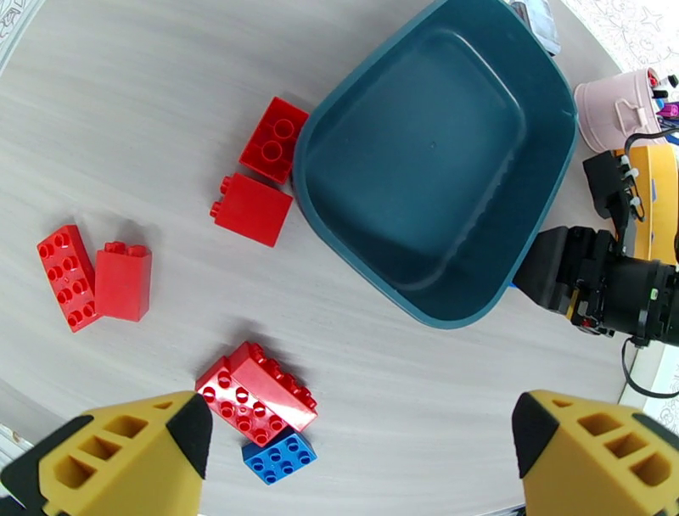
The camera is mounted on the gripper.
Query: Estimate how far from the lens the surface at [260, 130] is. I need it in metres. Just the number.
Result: 0.208
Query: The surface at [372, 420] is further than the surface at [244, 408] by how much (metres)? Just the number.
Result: 0.056
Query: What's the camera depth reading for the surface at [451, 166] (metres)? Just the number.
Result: 0.279
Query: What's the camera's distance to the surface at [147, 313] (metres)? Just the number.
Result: 0.206
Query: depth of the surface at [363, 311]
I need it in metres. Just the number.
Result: 0.261
